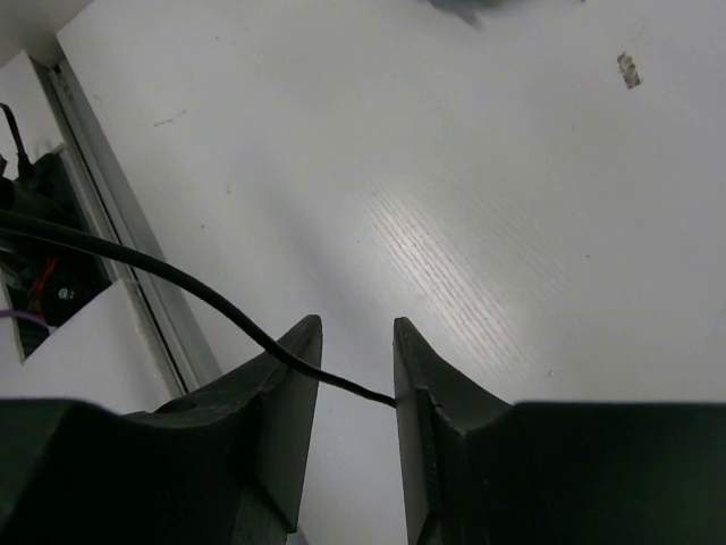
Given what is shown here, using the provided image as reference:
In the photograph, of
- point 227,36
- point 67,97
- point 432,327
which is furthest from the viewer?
point 67,97

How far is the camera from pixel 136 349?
0.37m

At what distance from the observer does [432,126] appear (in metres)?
0.36

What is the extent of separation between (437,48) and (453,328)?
0.24 meters

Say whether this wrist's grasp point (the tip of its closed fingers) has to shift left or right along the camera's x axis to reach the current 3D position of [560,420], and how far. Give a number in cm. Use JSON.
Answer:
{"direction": "right", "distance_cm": 2.0}

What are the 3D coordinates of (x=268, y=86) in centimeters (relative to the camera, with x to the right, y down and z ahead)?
(-10.1, -17.5, 42.6)

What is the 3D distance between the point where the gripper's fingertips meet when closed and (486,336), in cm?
17.1

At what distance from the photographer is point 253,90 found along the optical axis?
1.412ft

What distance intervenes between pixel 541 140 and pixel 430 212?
0.319ft

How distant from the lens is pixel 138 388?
0.36 m

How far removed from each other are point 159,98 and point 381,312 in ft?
1.14

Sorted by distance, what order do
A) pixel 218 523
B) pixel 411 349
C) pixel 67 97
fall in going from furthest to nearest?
pixel 67 97 → pixel 411 349 → pixel 218 523

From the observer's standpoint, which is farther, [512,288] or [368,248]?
[368,248]

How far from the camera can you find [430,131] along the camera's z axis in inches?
14.08

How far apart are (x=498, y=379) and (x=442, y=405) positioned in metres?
0.23

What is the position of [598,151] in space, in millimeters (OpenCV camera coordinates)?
(159, -83, 312)

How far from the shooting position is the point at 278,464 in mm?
83

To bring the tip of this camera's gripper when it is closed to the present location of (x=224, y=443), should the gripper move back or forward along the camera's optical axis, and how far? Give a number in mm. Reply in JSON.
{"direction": "back", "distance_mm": 97}

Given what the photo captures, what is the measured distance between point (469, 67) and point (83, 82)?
0.45 m

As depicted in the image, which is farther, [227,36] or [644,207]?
[227,36]

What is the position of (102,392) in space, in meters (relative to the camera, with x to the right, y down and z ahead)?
(-0.227, 0.103, 0.370)

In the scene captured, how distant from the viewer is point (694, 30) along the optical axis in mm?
317

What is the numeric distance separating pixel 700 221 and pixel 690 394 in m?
0.11

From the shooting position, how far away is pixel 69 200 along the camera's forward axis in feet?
1.48

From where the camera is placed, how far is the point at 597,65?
33.2 cm

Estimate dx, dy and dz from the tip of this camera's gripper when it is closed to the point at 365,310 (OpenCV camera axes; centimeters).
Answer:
(0.1, 1.1, 17.9)

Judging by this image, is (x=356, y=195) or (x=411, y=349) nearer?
(x=411, y=349)
